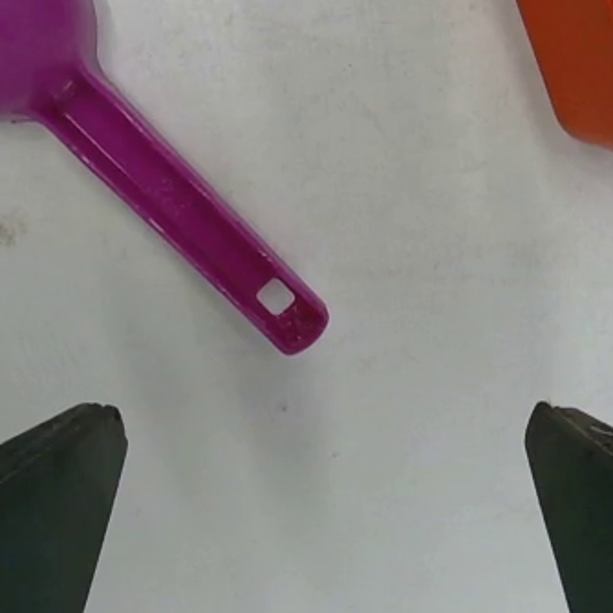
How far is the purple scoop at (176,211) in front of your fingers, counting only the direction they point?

10.1 cm forward.

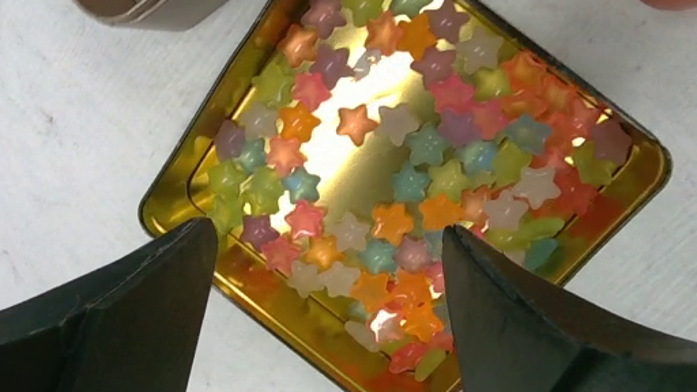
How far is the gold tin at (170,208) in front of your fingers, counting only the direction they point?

7.5 cm forward.

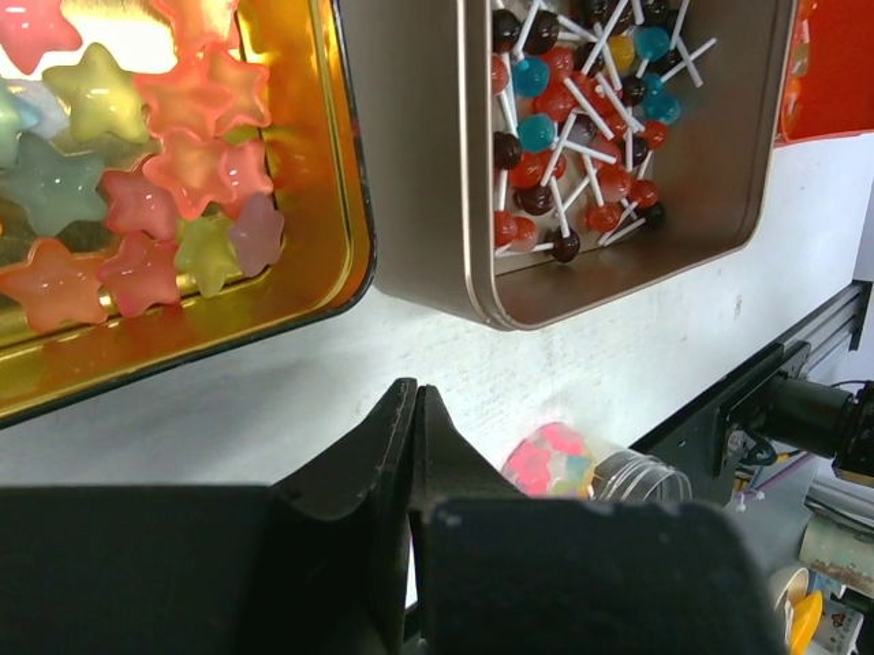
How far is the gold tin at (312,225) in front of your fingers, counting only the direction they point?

3.3 cm forward.

